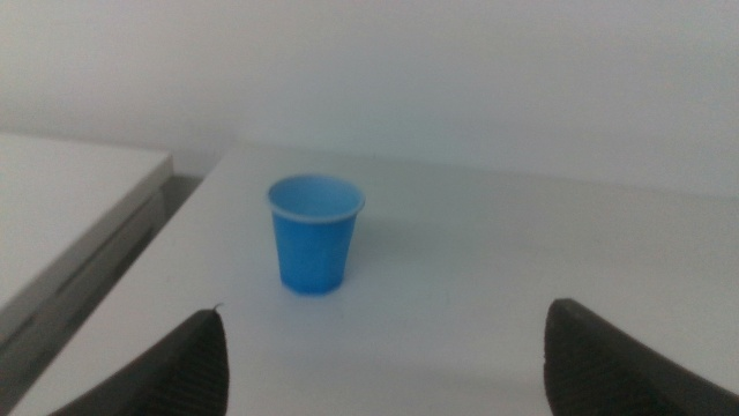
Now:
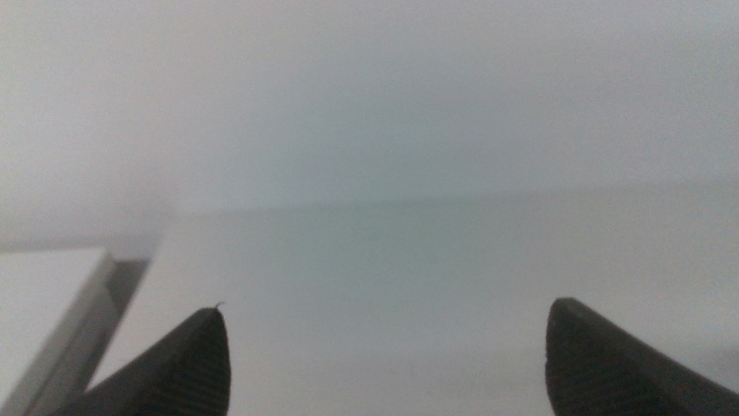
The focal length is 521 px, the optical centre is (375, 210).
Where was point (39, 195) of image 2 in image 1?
[117, 93]
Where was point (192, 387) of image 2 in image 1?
on the gripper
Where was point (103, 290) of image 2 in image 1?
[160, 190]
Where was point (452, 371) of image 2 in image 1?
[489, 317]
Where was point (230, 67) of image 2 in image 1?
out of view
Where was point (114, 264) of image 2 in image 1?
[173, 175]
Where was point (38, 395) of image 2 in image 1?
[87, 262]
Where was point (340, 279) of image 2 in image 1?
[389, 220]
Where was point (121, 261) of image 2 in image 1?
[178, 174]
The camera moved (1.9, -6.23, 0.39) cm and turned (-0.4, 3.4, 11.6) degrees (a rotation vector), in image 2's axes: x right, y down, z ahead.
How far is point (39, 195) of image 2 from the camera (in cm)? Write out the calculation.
Match in image 1: (117, 93)
Lens distortion: small
Corrected for the turn = (117, 93) rotated by (0.4, -3.4, -11.6) degrees = (58, 145)
Shift in y = 145 - 195 = -50 px
Pixels from centre = 145 - 210 = -65 px
Depth = (focal length × move down - pixels from centre × move ahead) / shift = (521 × (-6.23) - (-65) × 0.39) / (-50) = (-3245.83 - (-25.35)) / (-50) = -3220.48 / (-50) = 64.4 cm
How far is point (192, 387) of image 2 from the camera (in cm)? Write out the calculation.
Match in image 1: it moves with the camera, so can't triangulate
Depth ≈ 9.8 cm
